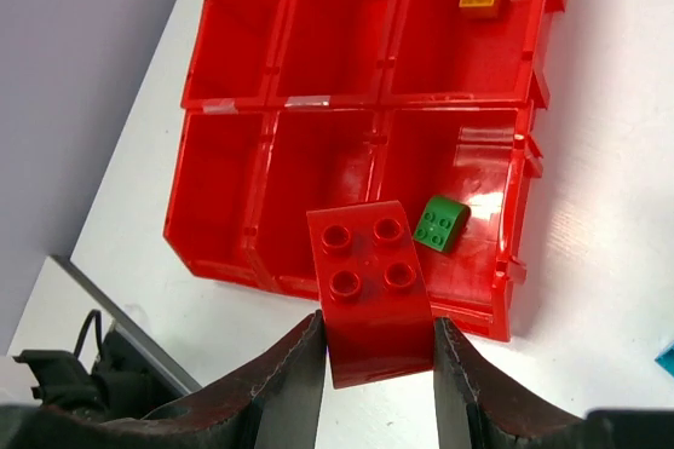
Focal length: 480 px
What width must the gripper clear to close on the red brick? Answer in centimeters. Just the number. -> 3.2
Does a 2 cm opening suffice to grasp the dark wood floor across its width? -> No dark wood floor in view
